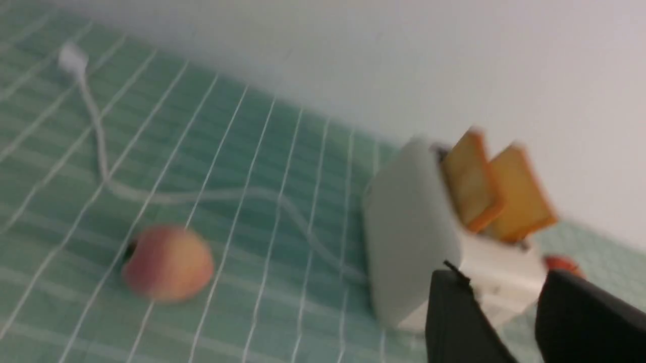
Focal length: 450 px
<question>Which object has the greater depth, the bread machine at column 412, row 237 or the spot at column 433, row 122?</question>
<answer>the spot at column 433, row 122</answer>
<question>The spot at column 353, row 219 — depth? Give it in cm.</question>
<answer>about 62.3 centimetres</answer>
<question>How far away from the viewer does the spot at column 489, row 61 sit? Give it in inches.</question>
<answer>about 26.3 inches</answer>
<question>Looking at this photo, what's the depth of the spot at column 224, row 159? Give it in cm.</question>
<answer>about 58.4 centimetres</answer>
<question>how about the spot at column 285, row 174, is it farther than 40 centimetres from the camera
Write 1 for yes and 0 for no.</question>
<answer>1</answer>
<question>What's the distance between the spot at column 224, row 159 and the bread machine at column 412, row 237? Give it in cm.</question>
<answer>about 26.2 centimetres</answer>
